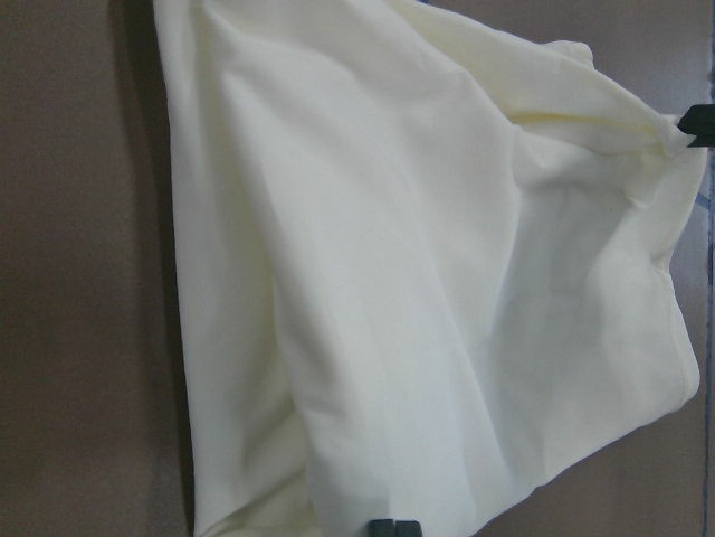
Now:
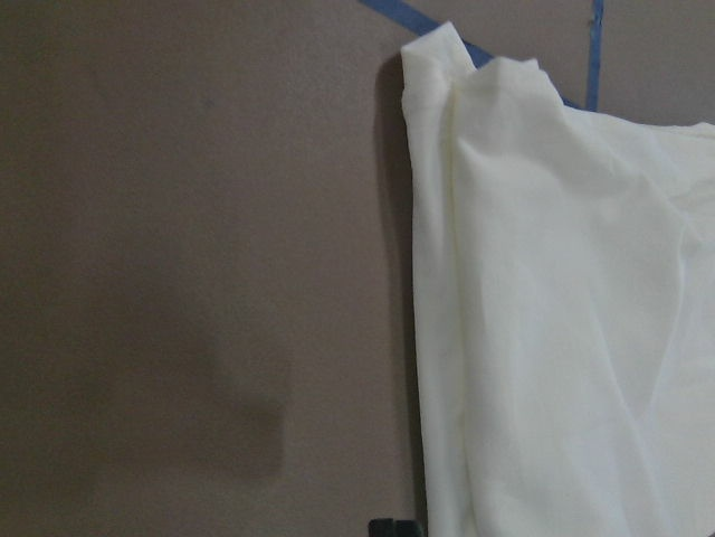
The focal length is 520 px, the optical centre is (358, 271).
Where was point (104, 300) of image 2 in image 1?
out of view
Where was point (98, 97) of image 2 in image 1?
out of view
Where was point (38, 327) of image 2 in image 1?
out of view
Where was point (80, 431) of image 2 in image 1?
out of view
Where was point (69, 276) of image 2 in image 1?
out of view
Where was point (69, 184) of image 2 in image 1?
out of view
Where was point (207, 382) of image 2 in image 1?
out of view
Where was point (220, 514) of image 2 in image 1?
out of view
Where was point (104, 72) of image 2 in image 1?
out of view
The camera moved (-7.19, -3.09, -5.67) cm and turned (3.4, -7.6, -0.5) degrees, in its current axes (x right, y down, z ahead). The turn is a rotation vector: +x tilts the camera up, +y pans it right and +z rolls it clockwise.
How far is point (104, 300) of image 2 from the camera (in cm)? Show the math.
Same point in image 1: out of view, so can't triangulate
Depth by eye ~ 17.0 cm
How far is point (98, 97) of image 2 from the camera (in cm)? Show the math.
Same point in image 1: out of view, so can't triangulate
Depth by eye ~ 17.2 cm
